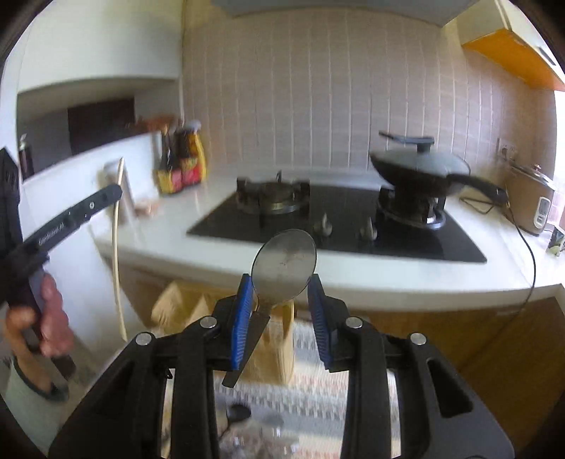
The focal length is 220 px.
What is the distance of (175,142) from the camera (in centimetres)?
73.7

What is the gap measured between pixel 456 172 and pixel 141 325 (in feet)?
3.668

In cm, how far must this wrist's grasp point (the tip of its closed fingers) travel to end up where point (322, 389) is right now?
26.1

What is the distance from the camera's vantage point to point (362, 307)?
34.5 centimetres

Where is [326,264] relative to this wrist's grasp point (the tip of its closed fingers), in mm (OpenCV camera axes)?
(80, 25, 251)

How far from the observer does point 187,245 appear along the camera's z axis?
1.464 ft

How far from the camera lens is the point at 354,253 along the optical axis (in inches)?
15.88

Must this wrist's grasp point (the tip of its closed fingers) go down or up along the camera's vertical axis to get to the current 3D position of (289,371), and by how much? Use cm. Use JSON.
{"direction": "down", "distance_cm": 17.6}

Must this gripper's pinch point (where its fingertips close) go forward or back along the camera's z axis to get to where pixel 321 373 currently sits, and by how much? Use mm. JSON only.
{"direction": "forward", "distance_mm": 163}

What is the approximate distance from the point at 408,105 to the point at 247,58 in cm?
65.7

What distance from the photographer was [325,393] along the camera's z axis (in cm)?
26.1

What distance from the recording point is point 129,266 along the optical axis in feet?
1.601

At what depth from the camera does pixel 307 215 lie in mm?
551

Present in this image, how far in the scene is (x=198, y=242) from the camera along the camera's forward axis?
1.498 ft

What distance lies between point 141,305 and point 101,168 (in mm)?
477

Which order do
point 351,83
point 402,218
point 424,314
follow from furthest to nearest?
point 351,83, point 402,218, point 424,314

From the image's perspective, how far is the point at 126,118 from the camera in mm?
805

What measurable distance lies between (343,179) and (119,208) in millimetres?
788

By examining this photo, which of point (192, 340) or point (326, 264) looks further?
point (326, 264)

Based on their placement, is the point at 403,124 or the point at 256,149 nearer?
the point at 403,124

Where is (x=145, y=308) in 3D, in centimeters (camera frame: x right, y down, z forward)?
(-47.5, 27.4, 61.6)

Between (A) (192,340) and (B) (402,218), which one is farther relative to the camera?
(B) (402,218)

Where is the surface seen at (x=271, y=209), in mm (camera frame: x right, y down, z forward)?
(-27, -53, 571)

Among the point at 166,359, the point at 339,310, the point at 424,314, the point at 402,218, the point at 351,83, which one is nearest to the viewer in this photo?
the point at 166,359

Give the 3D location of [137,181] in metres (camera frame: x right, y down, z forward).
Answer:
(-0.525, -0.176, 0.653)

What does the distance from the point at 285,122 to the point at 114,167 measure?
629 mm
